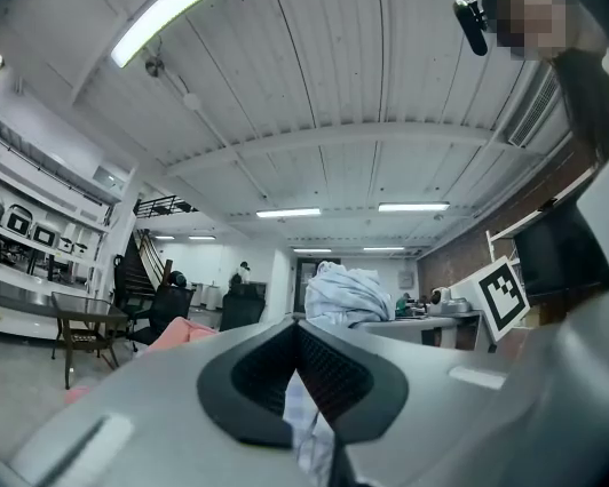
Operator: What depth does the camera see pixel (200, 295) at in meters? Round it. Use a full sentence.
Robot: Seen from the camera, pixel (200, 295) lies at a depth of 4.7 metres.
Operator: How far back from the lens is pixel (215, 281) in meters? Round it. Tell me briefly.
Robot: Pixel (215, 281) appears at a camera distance of 4.8 metres.
Operator: Given pixel (435, 190) and pixel (360, 249), return the one farther from the camera. Use a full sentence.
Robot: As for pixel (435, 190) and pixel (360, 249), the farther away is pixel (360, 249).
Operator: Pixel (360, 249) is how far from pixel (402, 101) in meters? Round it. Use a full sentence.
Robot: In the real scene, pixel (402, 101) and pixel (360, 249) are separated by 4.1 metres, point to point.
Operator: Tell me the distance from the camera to pixel (402, 101). (Unit: meters) Round it. Tell me briefly.
Robot: Pixel (402, 101) lies at roughly 1.4 metres from the camera.
